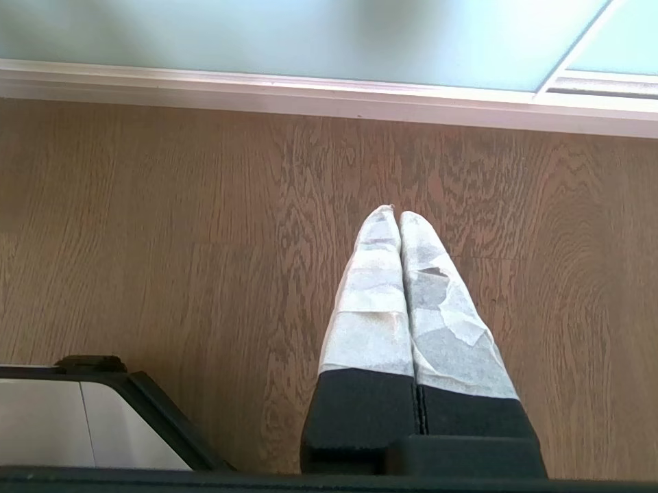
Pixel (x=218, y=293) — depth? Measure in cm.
71.0 cm.
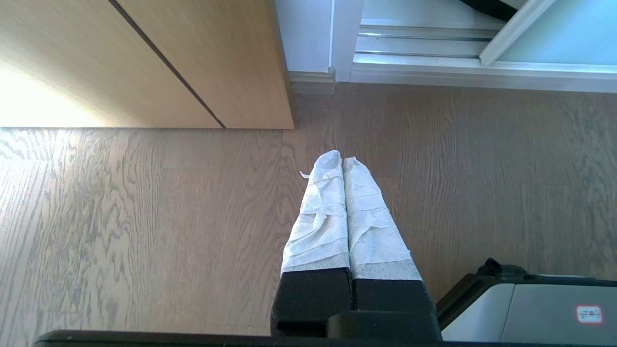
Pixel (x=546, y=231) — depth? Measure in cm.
70.5 cm.
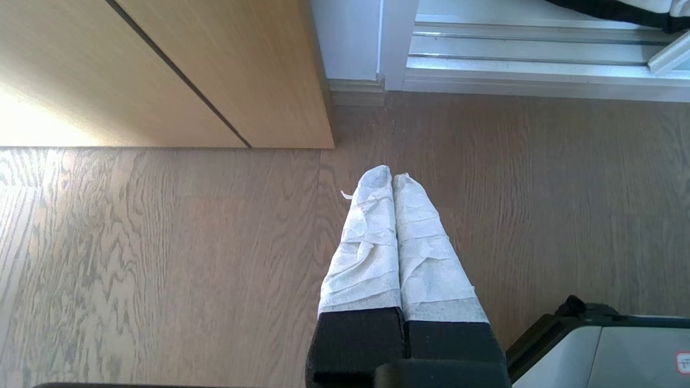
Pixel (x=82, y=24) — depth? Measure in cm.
37.2 cm.
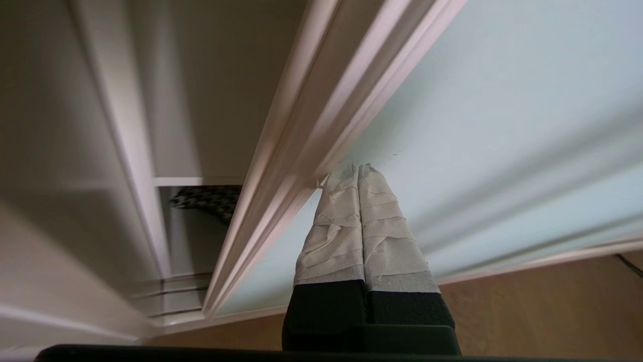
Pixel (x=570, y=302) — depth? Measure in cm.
121.3 cm.
